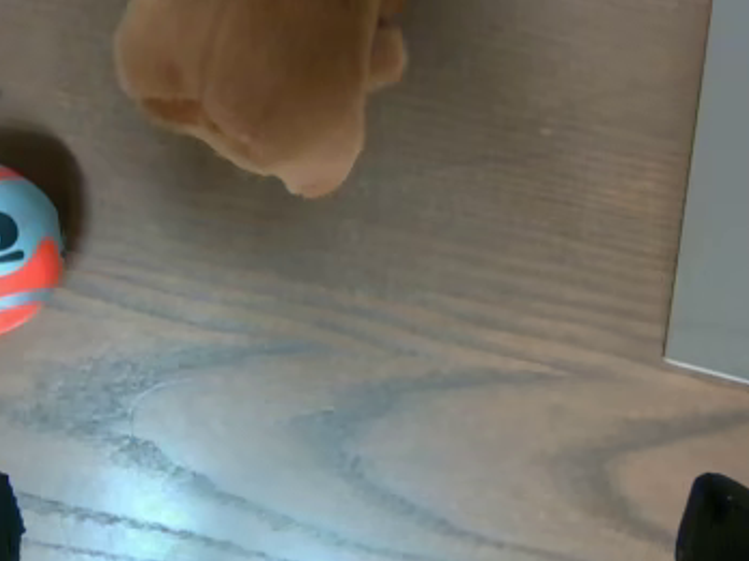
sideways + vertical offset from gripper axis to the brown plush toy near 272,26 It's 0.020 metres to the left and 0.045 metres up in the gripper's frame.
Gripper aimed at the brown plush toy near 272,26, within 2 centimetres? Nope.
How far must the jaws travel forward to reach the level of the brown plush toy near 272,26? The brown plush toy near 272,26: 0.138 metres.
